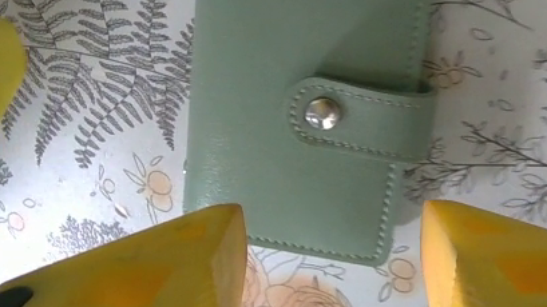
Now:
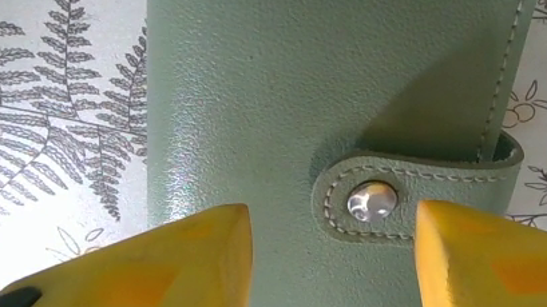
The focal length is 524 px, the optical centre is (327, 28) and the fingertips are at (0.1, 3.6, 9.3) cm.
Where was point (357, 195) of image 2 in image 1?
[313, 107]
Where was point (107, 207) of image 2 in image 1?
[166, 139]
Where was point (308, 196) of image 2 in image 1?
[282, 107]
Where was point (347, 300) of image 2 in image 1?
[312, 199]
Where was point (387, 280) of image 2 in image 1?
[337, 183]
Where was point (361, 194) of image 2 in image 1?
[315, 107]
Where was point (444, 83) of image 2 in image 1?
[374, 34]
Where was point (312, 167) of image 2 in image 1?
[286, 86]
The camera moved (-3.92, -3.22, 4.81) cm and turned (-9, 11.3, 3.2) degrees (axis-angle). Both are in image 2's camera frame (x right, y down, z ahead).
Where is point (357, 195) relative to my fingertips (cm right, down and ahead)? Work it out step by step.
In image 1: (313, 107)
Lens distortion: small
Corrected for the turn = (313, 107) rotated by (9, -11.3, -3.2) degrees = (211, 28)
Parallax in y = 28 − 195 = -167 px
Pixels from centre = 28 − 28 = 0 px
Depth = (focal length × move down − pixels from centre × move ahead) ÷ parallax = (524 × (-3.22) − 0 × 4.81) ÷ (-167) = (-1687.28 − 0) ÷ (-167) = -1687.28 ÷ (-167) = 10.1 cm
Right of the camera = (x − centre x) × depth ÷ focal length = (357 − 327) × 10.1 ÷ 524 = 0.6 cm
Down from the camera = (y − centre y) × depth ÷ focal length = (195 − 28) × 10.1 ÷ 524 = 3.2 cm
Offset = (right, down, depth) − fingertips = (0.6, 3.2, 10.1) − (0.1, 3.6, 9.3) = (0.5, -0.4, 0.8) cm
Between the fingers? maybe
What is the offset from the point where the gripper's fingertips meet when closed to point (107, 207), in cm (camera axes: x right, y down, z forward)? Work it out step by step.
In image 1: (166, 139)
Lens distortion: small
Corrected for the turn = (166, 139) rotated by (9, -11.3, -3.2) degrees = (54, 73)
Parallax in y = 73 − 207 = -134 px
Pixels from centre = 73 − 28 = 45 px
Depth = (focal length × move down − pixels from centre × move ahead) ÷ parallax = (524 × (-3.22) − 45 × 4.81) ÷ (-134) = (-1687.28 − 216.45) ÷ (-134) = -1903.73 ÷ (-134) = 14.2 cm
Right of the camera = (x − centre x) × depth ÷ focal length = (107 − 327) × 14.2 ÷ 524 = -6.0 cm
Down from the camera = (y − centre y) × depth ÷ focal length = (207 − 28) × 14.2 ÷ 524 = 4.9 cm
Offset = (right, down, depth) − fingertips = (-6.0, 4.9, 14.2) − (0.1, 3.6, 9.3) = (-6.1, 1.3, 4.9) cm
Between the fingers? no
